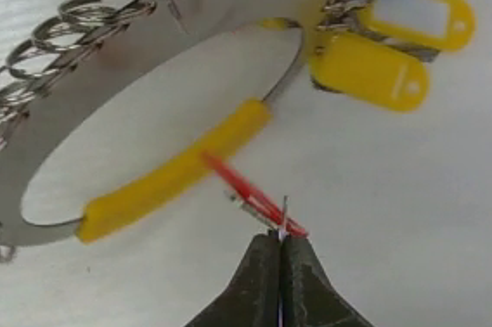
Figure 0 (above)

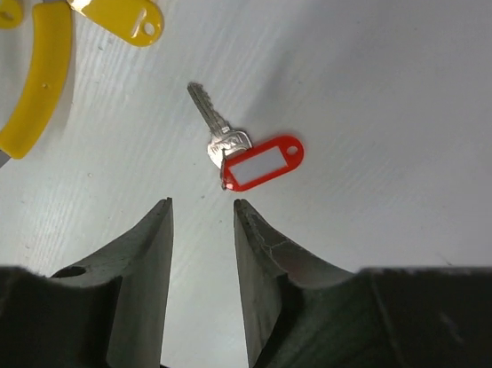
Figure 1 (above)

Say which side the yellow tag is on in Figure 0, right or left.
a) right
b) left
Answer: a
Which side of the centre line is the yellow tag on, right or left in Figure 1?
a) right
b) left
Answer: b
